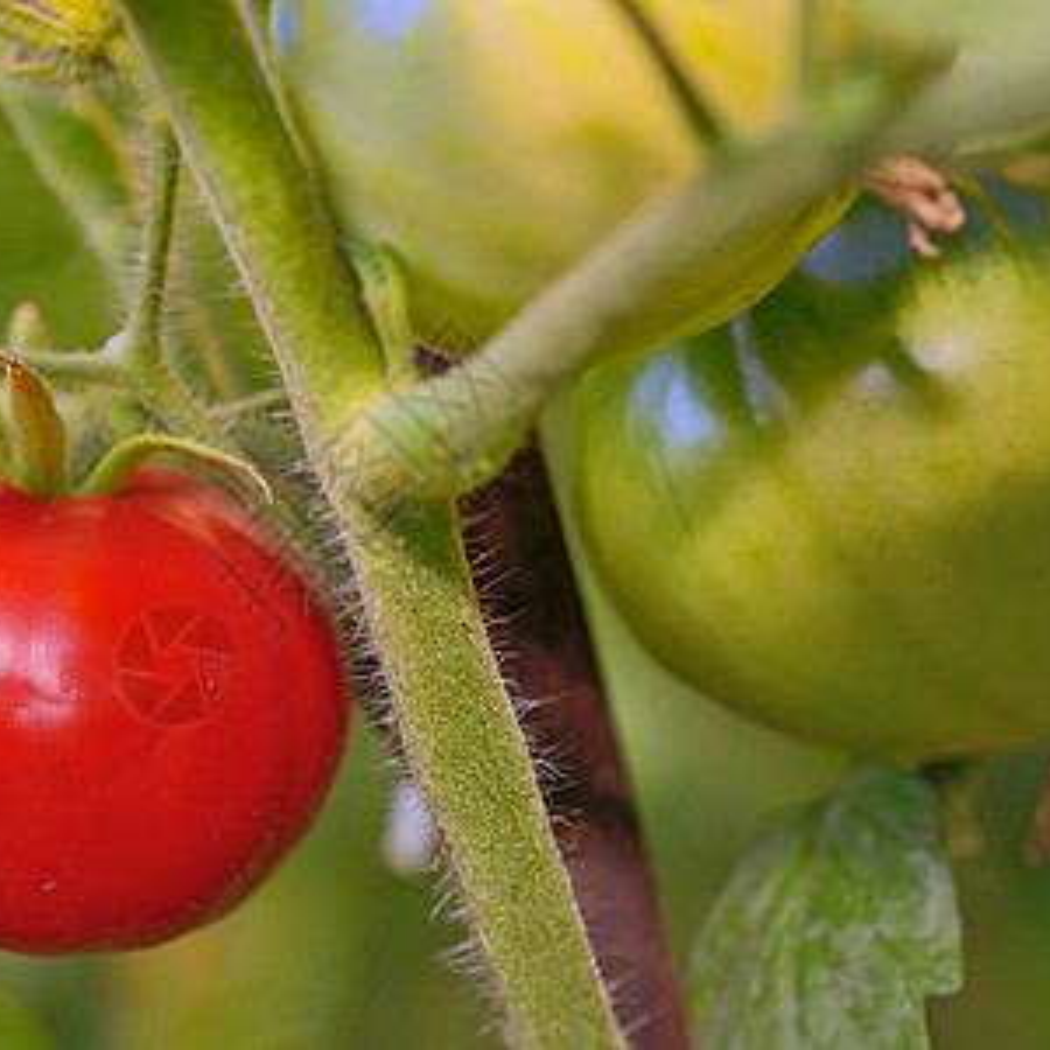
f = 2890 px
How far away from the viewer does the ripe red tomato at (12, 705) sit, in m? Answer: About 0.287 m
